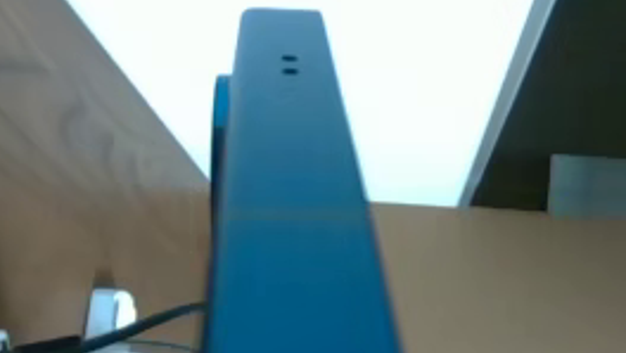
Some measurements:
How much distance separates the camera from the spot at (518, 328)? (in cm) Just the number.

105.6

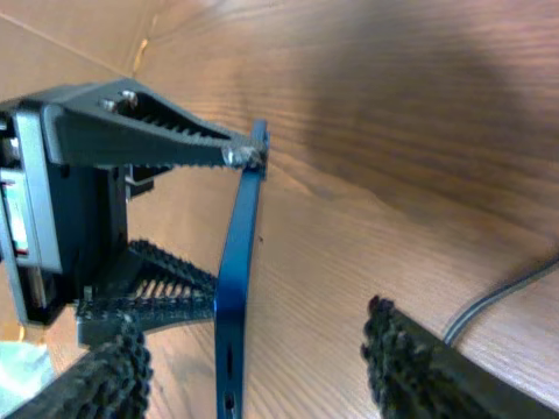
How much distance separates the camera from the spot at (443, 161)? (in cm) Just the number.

25.0

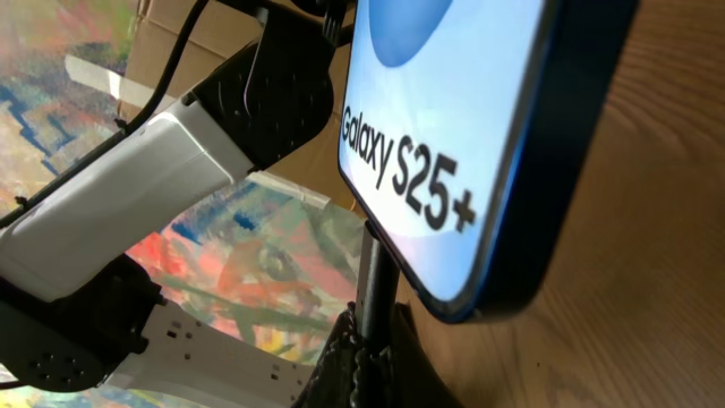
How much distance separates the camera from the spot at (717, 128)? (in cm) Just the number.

30.0

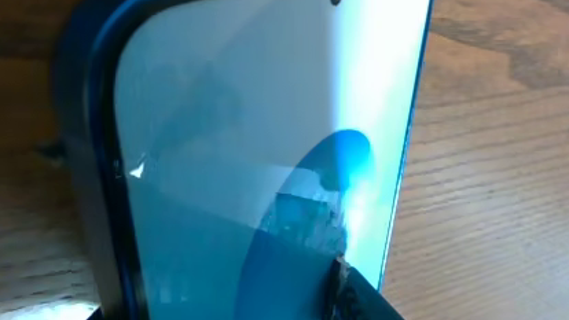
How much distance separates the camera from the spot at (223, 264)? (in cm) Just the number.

7.6

